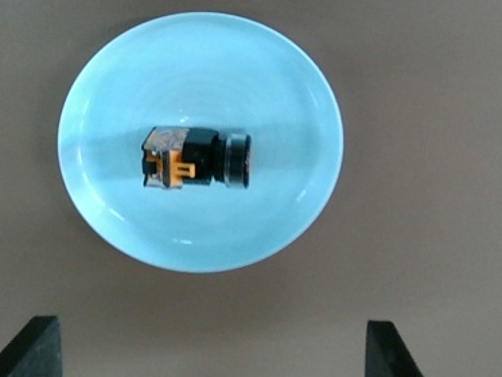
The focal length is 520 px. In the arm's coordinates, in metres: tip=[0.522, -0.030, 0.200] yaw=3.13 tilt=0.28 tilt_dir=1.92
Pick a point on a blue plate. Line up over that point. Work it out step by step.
Blue plate: at (276, 88)
Spot straight below the gripper: (203, 132)
Error right in the image ~ 0.050 m
Error up in the image ~ 0.022 m
Image right, in the arm's axes = (cos(yaw), sin(yaw)) = (cos(3.13), sin(3.13)) = (-1.000, 0.012)
Image up, in the arm's axes = (-sin(yaw), cos(yaw)) = (-0.012, -1.000)
Move = error right * image right + error up * image up = 0.050 * (-1.000, 0.012) + 0.022 * (-0.012, -1.000) = (-0.050, -0.021) m
Goal = tip + move = (0.522, -0.030) + (-0.050, -0.021) = (0.472, -0.051) m
Length of the move = sqrt((-0.050)**2 + (-0.021)**2) = 0.054 m
Lined up before moving (within 0.02 m)? 0.054 >= 0.02, so no
